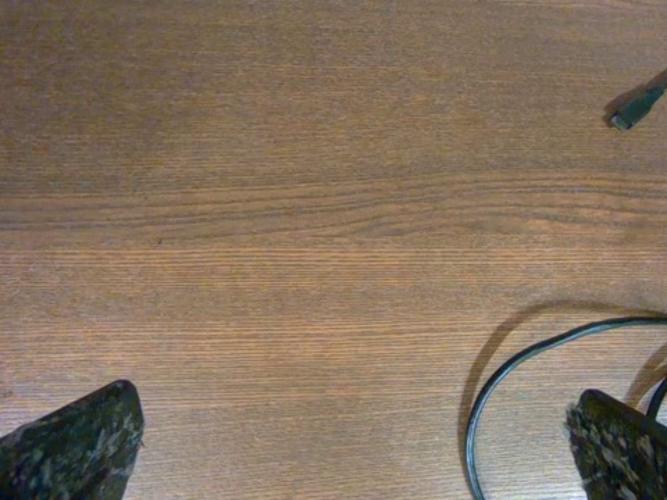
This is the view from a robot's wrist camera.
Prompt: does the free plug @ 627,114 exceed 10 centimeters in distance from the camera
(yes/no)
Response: Yes

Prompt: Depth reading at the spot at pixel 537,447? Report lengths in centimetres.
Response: 27.5 centimeters

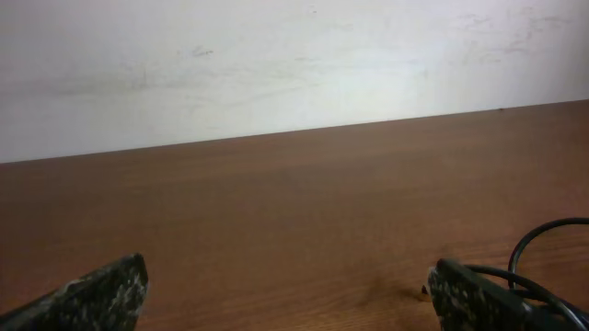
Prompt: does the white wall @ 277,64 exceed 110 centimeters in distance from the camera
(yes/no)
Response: No

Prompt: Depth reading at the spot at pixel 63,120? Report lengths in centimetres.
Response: 55.6 centimeters

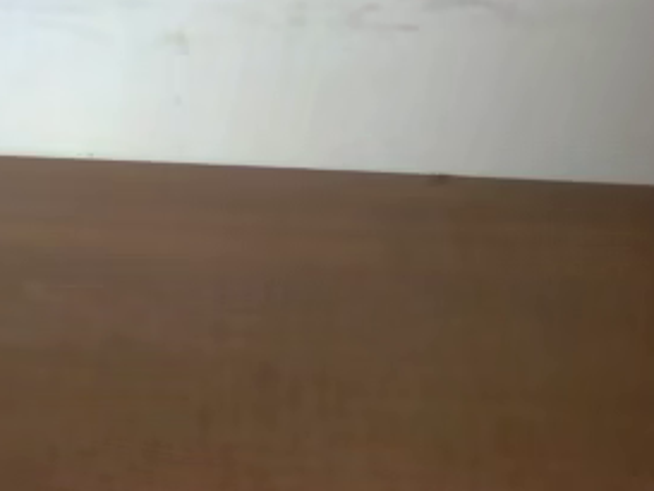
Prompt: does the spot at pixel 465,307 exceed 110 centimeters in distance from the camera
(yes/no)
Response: No

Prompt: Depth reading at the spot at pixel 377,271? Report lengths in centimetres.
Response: 49.8 centimeters

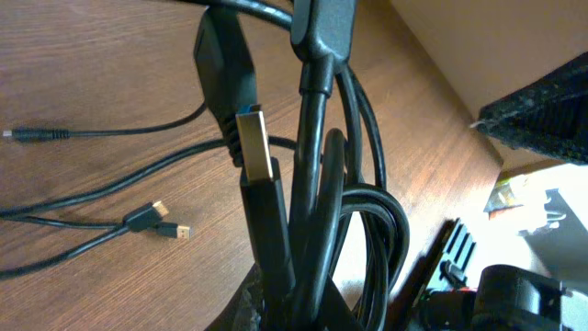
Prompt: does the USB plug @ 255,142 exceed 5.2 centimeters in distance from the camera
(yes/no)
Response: Yes

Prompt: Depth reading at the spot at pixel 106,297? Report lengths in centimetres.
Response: 25.8 centimeters

